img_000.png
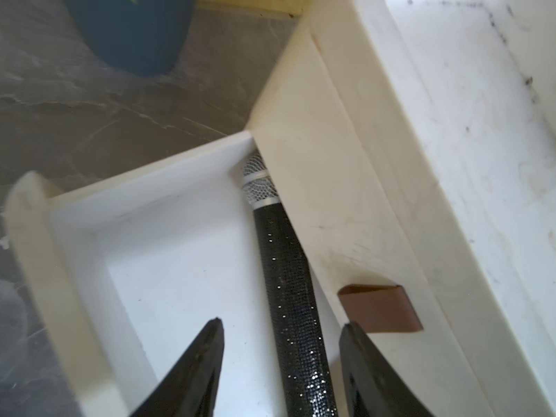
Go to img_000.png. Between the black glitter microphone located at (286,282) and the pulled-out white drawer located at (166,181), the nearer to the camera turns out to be the pulled-out white drawer.
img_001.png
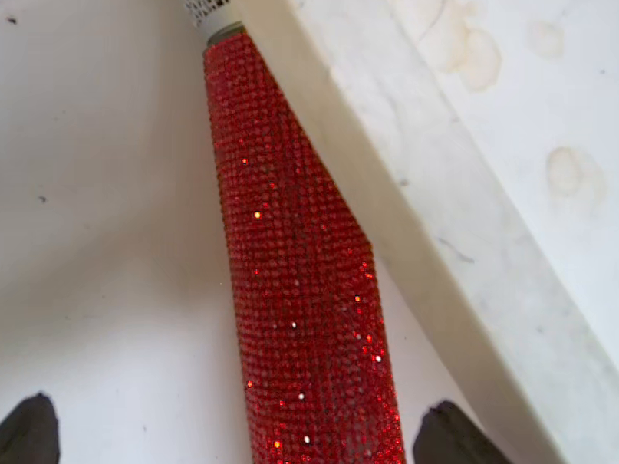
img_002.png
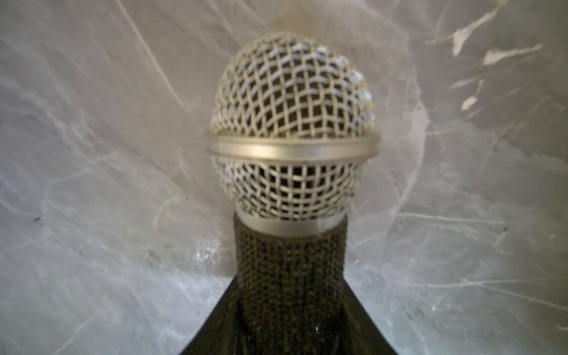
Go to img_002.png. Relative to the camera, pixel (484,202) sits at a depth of 4 inches.
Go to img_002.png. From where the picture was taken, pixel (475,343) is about 5 inches away.
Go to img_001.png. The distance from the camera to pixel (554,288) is 4 inches.
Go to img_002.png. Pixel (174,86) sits 3 inches from the camera.
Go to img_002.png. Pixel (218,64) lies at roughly 3 inches from the camera.
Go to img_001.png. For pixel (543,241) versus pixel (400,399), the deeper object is pixel (400,399).
